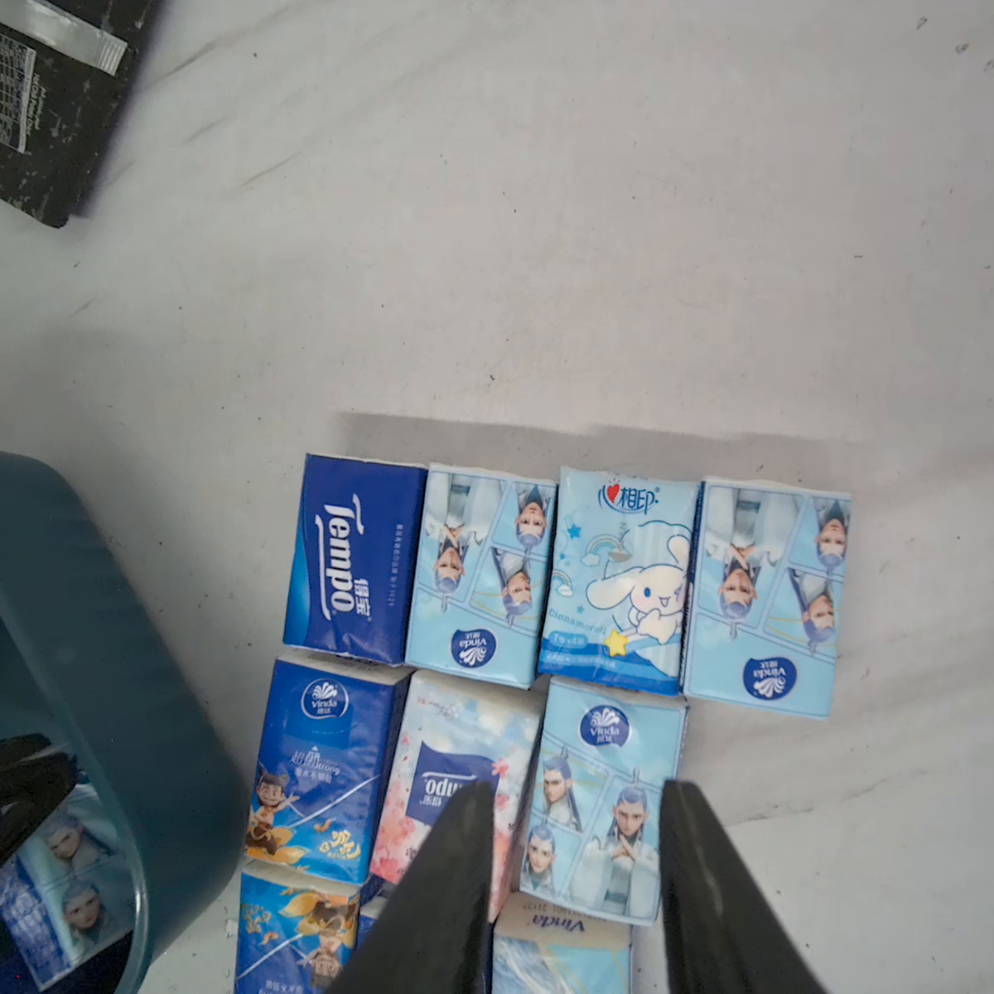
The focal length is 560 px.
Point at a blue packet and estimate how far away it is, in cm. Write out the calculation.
Position in the image: (622, 543)
Opposite edges: (551, 573), (686, 589)
Apparent size = sqrt((686 - 551)^2 + (589 - 573)^2) = 136 px
Real size ≈ 4.9 cm
Distance from the camera = focal length * real size / apparent size = 560 * 4.9 / 136 = 20.2 cm
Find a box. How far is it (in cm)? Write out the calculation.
Position in the image: (771, 533)
Opposite edges: (692, 590), (841, 605)
Apparent size = sqrt((841 - 692)^2 + (605 - 590)^2) = 150 px
Real size ≈ 5.0 cm
Distance from the camera = focal length * real size / apparent size = 560 * 5.0 / 150 = 18.7 cm
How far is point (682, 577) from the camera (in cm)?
20.1
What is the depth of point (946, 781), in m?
0.207
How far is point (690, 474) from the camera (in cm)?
22.7
